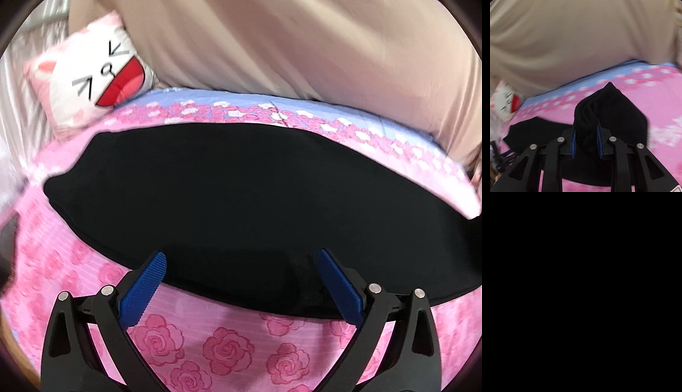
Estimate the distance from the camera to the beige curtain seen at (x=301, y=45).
273mm.
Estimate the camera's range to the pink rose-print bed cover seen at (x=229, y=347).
91mm.
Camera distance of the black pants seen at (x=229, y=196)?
169mm.
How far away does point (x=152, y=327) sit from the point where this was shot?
95mm.
